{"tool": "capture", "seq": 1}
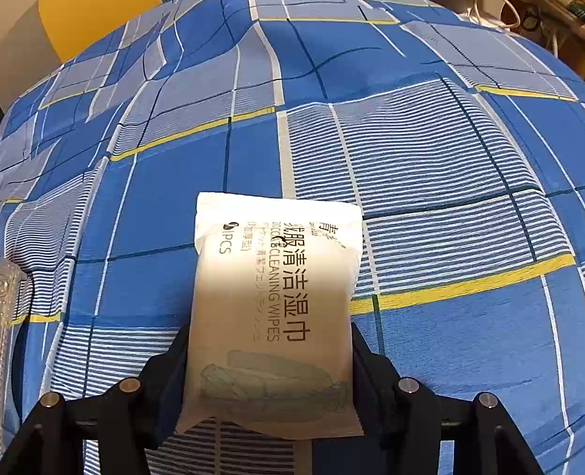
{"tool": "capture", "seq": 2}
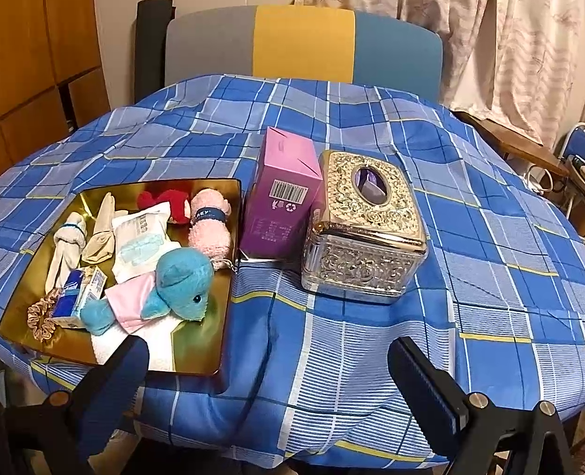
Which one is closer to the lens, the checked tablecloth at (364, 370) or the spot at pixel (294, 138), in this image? the checked tablecloth at (364, 370)
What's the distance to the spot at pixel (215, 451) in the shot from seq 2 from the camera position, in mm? 201 millimeters
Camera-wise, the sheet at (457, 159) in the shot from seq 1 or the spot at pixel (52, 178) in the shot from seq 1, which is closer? the sheet at (457, 159) in the shot from seq 1
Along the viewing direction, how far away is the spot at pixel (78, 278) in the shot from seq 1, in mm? 170 millimeters
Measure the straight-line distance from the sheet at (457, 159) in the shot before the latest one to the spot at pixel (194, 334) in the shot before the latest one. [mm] 171 millimeters
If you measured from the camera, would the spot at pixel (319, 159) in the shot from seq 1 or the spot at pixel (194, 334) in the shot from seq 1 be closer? the spot at pixel (194, 334) in the shot from seq 1
